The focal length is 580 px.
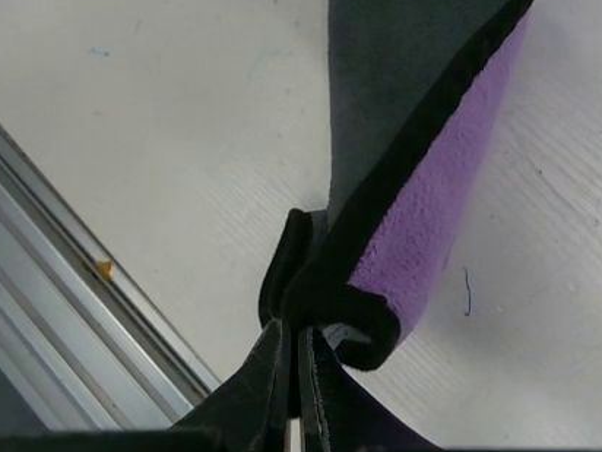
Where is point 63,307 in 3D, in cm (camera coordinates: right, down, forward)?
(-14.9, 5.2, 35.8)

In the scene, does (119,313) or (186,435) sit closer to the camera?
(186,435)

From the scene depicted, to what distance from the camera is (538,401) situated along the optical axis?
0.271 metres

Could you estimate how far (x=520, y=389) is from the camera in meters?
0.273

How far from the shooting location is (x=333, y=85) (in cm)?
28.8

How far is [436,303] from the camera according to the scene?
0.288 metres

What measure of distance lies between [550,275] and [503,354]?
0.044 m

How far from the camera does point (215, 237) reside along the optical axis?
0.328 metres

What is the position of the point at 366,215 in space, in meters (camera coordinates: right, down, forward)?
(0.016, -0.002, 0.142)

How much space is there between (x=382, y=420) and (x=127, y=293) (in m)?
0.289

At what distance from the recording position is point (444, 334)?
0.937 feet

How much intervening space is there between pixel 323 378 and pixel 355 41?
206mm

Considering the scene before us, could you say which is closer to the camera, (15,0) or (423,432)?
(423,432)

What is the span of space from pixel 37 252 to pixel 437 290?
9.86 inches

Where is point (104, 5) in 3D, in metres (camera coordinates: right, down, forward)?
(-0.119, -0.134, 0.357)

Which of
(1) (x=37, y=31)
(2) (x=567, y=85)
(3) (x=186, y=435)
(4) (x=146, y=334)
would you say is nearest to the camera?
(3) (x=186, y=435)

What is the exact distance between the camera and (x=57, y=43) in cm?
36.8

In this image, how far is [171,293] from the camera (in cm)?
33.6

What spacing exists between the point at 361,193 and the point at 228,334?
0.654ft

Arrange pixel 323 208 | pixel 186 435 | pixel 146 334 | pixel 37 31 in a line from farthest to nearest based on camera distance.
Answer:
pixel 37 31
pixel 146 334
pixel 323 208
pixel 186 435

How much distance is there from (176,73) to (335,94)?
108mm

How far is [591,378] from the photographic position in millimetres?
264

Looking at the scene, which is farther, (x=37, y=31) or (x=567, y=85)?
(x=37, y=31)
